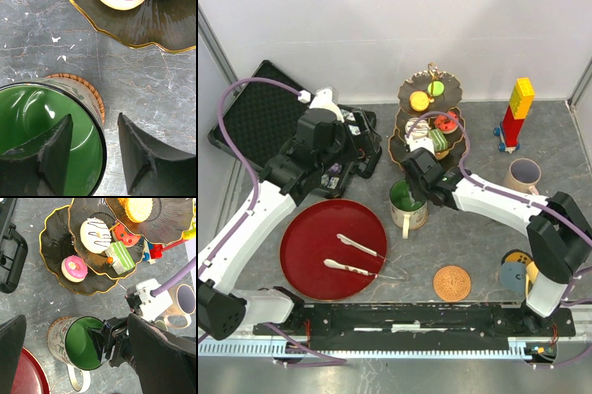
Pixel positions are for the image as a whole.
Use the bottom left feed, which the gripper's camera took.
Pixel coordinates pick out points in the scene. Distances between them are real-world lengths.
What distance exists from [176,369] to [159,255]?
570mm

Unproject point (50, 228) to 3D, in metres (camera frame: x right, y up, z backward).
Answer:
(-0.118, 0.168, -0.424)

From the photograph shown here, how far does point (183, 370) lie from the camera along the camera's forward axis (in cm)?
7.6

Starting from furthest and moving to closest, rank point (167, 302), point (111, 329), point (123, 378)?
point (123, 378), point (111, 329), point (167, 302)

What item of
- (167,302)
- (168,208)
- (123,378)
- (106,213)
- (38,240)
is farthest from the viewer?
(123,378)

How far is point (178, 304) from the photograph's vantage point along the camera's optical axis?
1.641ft

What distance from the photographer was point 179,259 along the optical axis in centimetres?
74.1

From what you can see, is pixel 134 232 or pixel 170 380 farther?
pixel 134 232

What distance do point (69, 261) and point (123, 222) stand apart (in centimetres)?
20.5

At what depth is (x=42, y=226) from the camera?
1.469 ft

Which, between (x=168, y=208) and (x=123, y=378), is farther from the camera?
(x=123, y=378)

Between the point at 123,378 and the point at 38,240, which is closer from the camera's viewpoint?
the point at 38,240

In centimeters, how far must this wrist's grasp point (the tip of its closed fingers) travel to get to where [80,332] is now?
29.0

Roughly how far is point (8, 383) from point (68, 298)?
0.353m

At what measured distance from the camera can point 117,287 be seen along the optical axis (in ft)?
1.792

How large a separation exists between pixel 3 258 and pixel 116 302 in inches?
12.94

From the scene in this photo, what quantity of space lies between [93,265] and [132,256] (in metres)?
0.110

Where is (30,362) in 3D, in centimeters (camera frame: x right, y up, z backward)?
(-14.7, -14.5, -36.8)

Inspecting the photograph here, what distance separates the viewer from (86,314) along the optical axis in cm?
47.6

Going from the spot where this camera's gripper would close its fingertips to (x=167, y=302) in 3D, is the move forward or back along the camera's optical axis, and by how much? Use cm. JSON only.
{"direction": "forward", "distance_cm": 9.4}

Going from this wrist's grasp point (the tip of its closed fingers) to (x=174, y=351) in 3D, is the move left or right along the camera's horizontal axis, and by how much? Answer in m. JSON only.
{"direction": "right", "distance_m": 0.052}

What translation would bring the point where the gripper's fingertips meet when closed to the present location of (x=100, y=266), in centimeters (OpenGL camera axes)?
(2.3, 8.0, -21.7)

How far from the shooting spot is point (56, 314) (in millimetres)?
430

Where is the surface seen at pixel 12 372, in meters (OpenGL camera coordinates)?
(-0.057, -0.051, -0.111)

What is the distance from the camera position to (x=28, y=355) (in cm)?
35.9

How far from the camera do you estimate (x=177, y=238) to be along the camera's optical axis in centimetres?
28.5

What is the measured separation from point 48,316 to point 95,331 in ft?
0.469
